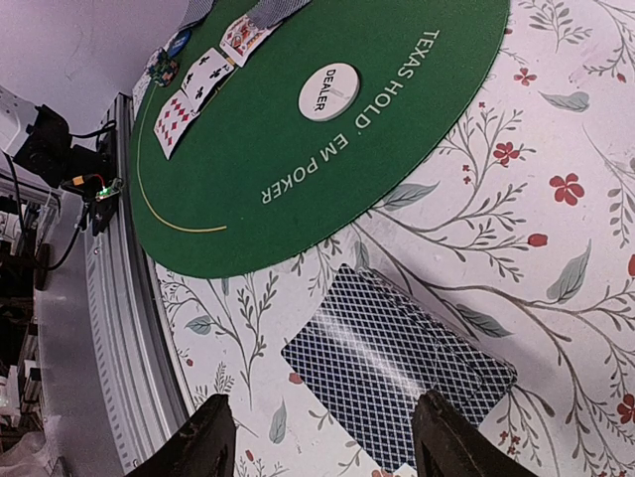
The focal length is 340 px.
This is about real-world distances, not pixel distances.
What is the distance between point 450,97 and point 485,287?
0.105 meters

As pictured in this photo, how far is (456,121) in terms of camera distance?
166 millimetres

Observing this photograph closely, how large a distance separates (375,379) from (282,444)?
0.090 meters

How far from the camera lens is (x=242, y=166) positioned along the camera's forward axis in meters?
0.250

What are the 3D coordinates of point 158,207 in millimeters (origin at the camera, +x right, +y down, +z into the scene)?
(-162, -30, 314)

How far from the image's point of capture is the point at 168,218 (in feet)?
0.971

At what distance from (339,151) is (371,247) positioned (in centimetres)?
6.4

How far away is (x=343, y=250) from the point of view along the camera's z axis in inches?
7.35

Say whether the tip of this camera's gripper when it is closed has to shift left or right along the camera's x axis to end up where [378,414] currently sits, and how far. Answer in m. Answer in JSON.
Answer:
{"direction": "right", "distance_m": 0.024}

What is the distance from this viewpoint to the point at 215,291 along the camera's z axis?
0.238 meters

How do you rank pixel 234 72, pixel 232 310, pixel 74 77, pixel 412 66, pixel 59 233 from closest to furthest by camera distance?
pixel 412 66 < pixel 232 310 < pixel 234 72 < pixel 74 77 < pixel 59 233

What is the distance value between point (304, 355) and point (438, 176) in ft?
0.371

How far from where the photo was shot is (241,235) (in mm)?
233

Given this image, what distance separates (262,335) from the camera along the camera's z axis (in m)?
0.204

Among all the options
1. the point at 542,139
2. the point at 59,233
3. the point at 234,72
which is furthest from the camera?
the point at 59,233

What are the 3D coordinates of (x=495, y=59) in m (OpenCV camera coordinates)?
(0.102, -0.103, 0.159)

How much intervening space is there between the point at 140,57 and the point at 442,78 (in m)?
0.583

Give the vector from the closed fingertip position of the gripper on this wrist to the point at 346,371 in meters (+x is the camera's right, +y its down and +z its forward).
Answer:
(0.011, 0.008, 0.050)

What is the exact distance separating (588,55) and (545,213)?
101mm

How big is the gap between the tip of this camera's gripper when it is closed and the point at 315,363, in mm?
62

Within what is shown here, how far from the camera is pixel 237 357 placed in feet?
0.696

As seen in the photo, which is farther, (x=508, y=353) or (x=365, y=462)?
(x=365, y=462)

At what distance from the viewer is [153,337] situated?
0.901 feet

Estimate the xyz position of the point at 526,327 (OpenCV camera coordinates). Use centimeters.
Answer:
(9.1, 4.0, 12.6)

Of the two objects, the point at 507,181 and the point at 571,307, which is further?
the point at 507,181

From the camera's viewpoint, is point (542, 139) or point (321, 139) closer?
point (542, 139)

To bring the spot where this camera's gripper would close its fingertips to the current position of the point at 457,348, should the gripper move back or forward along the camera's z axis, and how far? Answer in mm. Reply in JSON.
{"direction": "forward", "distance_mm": 28}
